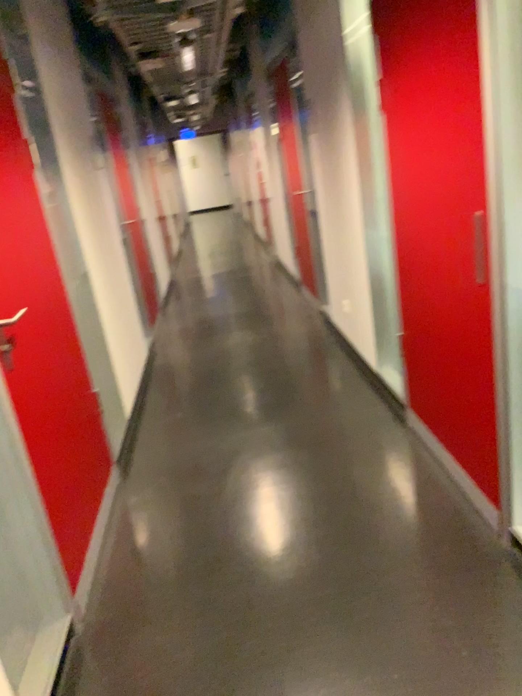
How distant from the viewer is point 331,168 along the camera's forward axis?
3451 mm

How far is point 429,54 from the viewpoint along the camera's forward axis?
1.86m

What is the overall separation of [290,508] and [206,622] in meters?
0.65

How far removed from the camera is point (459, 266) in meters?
1.90

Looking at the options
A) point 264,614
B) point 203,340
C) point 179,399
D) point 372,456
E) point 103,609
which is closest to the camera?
point 264,614

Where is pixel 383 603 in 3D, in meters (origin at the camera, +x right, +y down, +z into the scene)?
(0.39, 0.84, 1.85)

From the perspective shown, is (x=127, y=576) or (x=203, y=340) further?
(x=203, y=340)

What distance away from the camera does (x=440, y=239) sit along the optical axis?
6.64 ft

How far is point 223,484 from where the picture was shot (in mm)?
2721

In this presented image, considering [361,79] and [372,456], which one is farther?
[372,456]

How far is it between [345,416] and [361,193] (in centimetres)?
120

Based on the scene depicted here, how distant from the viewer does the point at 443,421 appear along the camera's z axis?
2.34 meters

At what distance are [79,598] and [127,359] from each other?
2.22 metres

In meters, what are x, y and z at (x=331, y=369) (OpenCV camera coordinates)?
(0.48, 0.19, 3.86)

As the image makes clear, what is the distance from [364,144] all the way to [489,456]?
5.46ft

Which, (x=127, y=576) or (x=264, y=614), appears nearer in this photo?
(x=264, y=614)

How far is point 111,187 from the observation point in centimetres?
477

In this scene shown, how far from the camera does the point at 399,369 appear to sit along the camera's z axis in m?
2.81

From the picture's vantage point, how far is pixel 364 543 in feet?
7.04

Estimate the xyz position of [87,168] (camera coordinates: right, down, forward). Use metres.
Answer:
(-1.14, -1.14, 3.86)

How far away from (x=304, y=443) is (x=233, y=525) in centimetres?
71

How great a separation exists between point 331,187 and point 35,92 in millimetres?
1710

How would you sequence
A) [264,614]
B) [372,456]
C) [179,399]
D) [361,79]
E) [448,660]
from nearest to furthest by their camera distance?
1. [448,660]
2. [264,614]
3. [361,79]
4. [372,456]
5. [179,399]
